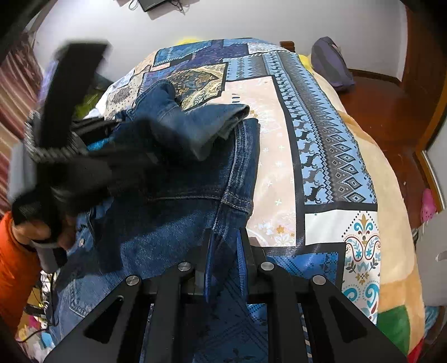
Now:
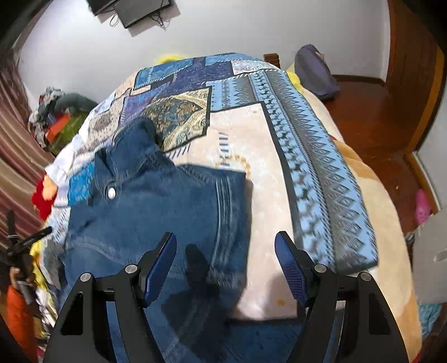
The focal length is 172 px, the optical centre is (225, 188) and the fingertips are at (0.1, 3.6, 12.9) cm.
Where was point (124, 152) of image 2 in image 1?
[144, 109]
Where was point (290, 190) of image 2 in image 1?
[291, 132]
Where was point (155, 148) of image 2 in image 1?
[174, 104]
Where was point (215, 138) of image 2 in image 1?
[228, 97]
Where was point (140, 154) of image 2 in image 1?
[160, 109]
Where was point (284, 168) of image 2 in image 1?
[287, 118]
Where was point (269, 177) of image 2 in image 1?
[273, 123]
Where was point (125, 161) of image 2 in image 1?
[146, 116]
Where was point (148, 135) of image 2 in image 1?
[168, 94]
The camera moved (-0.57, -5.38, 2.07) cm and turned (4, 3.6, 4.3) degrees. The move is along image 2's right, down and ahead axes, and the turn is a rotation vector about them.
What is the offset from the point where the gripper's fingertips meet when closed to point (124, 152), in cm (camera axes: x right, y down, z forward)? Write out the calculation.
In image 1: (144, 109)
Lens distortion: too large to triangulate
Depth ≈ 24.6 cm
Right of the camera ≈ -16.8 cm
Down from the camera ≈ -6.1 cm
From the fingertips = (right, down, depth) − fingertips = (-16.8, -6.1, 24.6) − (0.1, 3.6, 12.9) = (-16.9, -9.7, 11.7) cm
Would the fingertips close on that exact spot? no
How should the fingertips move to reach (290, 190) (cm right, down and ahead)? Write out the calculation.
In image 1: (291, 132)
Lens distortion: too large to triangulate
Depth ≈ 15.3 cm
Right of the camera ≈ 6.1 cm
Down from the camera ≈ 0.2 cm
From the fingertips = (right, down, depth) − fingertips = (6.1, 0.2, 15.3) − (0.1, 3.6, 12.9) = (6.0, -3.4, 2.4) cm
Would the fingertips close on that exact spot? no
